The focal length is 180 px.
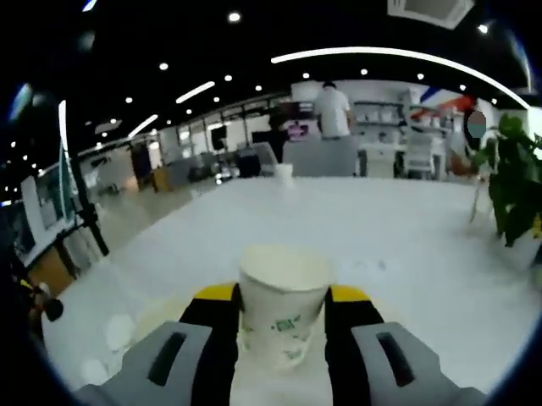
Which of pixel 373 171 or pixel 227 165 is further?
pixel 227 165

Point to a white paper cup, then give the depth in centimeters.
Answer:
(284, 309), 8.3 centimeters

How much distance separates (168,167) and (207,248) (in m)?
5.003

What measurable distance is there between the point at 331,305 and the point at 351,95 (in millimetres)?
5098

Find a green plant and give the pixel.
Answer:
(512,190)

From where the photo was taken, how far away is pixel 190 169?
4833 mm

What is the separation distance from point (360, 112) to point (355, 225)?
183.57 inches

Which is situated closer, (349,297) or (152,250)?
(349,297)

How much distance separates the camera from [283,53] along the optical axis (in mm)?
2674

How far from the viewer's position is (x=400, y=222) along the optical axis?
1.253ft

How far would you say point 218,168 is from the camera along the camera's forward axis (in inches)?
208.47

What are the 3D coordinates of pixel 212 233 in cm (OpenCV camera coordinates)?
(-17.7, 7.4, 44.9)

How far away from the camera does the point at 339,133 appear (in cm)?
191.7

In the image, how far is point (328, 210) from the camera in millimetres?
505

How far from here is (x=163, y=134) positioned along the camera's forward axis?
453.5 centimetres

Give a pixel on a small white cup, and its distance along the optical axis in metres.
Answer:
[284, 172], 0.743 metres

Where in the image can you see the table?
(398, 245)

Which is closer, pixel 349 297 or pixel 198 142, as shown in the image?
pixel 349 297

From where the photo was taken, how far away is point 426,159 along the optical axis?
176.3cm

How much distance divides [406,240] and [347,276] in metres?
0.172

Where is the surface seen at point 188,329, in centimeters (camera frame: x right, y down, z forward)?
(-3.9, 5.3, 5.6)
